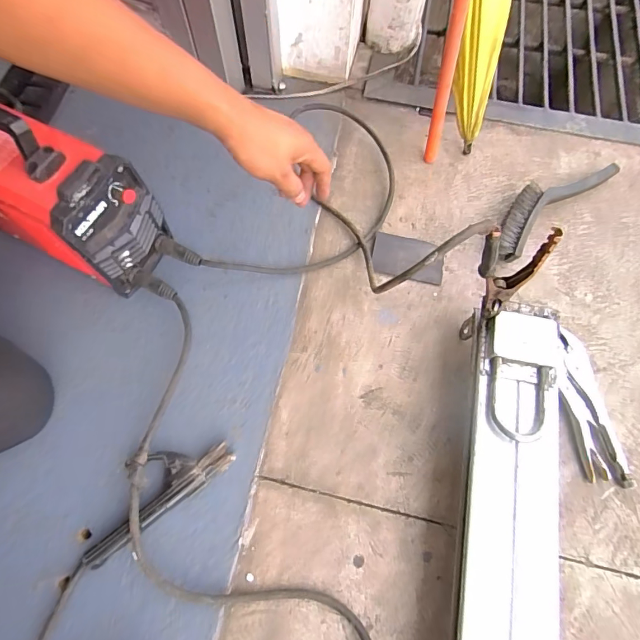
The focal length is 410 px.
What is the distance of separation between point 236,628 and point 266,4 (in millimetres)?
872

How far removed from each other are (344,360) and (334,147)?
0.394 m

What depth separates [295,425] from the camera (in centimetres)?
55.3

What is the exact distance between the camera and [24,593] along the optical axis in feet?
1.555

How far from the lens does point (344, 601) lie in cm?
47.6

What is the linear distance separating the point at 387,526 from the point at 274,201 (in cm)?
51.6

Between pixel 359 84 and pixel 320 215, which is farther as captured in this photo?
pixel 359 84

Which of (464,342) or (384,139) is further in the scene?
(384,139)

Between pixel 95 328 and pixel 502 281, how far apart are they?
55.6 cm

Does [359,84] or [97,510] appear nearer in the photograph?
[97,510]

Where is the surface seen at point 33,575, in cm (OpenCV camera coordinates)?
(-33.9, 30.2, 48.3)

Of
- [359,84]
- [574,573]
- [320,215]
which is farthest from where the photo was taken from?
[359,84]

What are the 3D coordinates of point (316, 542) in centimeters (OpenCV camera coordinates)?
(-0.4, 27.3, 50.2)

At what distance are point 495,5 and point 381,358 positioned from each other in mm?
500

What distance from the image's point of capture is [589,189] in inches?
26.79

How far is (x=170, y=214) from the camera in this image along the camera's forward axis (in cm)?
68.3

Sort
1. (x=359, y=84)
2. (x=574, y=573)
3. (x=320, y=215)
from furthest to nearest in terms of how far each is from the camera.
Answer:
(x=359, y=84) → (x=320, y=215) → (x=574, y=573)

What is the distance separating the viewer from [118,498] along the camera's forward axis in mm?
516

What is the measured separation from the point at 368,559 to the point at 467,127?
655mm

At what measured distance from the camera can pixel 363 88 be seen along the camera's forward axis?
0.762 metres

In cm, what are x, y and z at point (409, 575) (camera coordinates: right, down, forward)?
(10.6, 30.4, 48.5)

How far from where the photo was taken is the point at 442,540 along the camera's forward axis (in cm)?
50.2

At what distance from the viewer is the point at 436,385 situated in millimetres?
570
